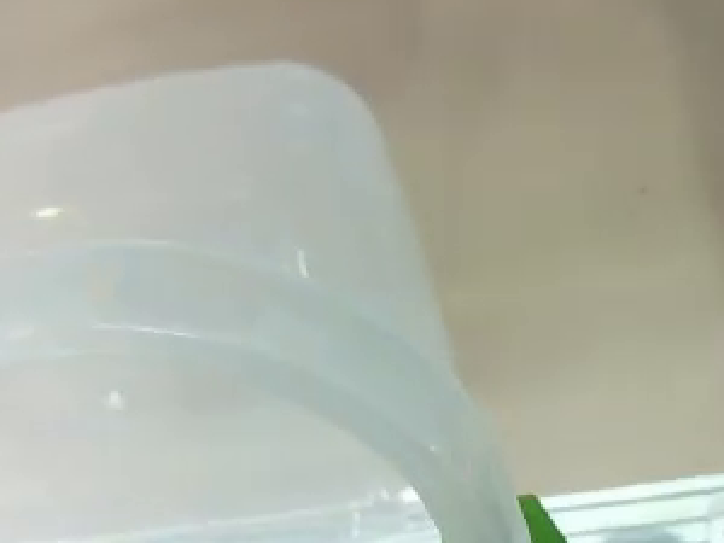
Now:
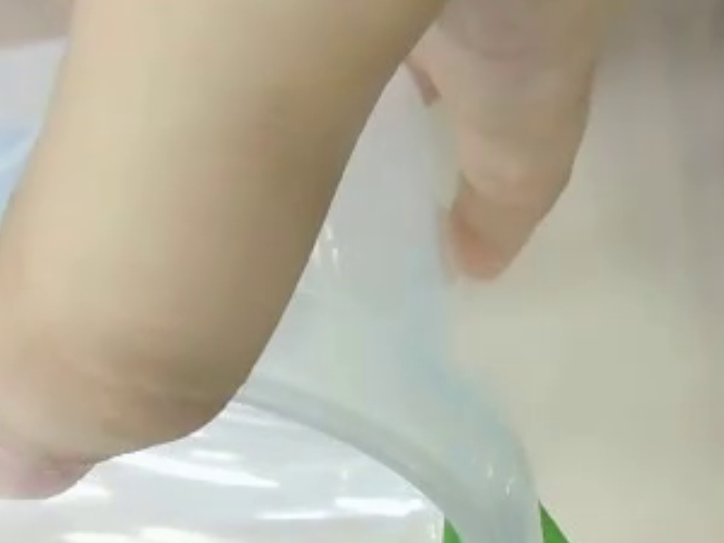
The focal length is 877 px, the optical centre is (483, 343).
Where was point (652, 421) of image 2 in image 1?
[637, 179]
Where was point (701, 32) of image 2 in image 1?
out of view
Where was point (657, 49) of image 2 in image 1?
out of view
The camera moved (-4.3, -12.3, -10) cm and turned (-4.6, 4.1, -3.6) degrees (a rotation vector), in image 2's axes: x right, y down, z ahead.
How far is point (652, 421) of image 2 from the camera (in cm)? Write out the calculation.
Match in image 1: (637, 179)
Lens distortion: small
With the camera's turn undone = (637, 179) rotated by (4.6, -4.1, 3.6) degrees = (587, 115)
Parallax in y = 115 - 421 = -306 px
Pixels from centre = 115 - 343 = -228 px
Depth = (focal length * move down - pixels from centre * move ahead) / parallax = (877 * (-12.3) - (-228) * (-10)) / (-306) = (-10787.1 - 2280) / (-306) = -13067.1 / (-306) = 42.7 cm
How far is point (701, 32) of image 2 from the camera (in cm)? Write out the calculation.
Match in image 1: out of view, so can't triangulate
Estimated depth ~ 29.2 cm
